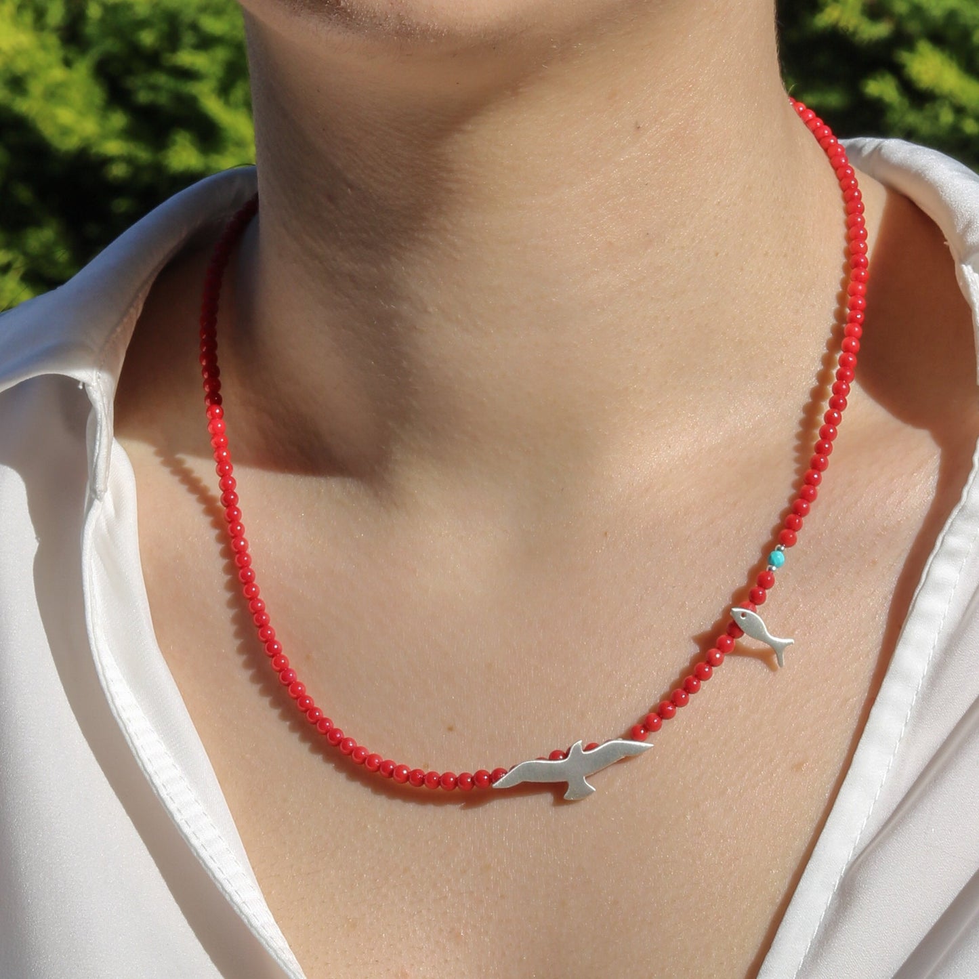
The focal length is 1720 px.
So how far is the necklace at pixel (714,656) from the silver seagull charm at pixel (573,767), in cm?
3.7
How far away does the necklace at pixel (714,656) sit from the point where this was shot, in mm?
356
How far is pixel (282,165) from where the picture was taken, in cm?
36.7
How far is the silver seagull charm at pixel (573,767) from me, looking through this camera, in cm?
35.0
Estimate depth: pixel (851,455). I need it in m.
0.371
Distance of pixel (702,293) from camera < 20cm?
no
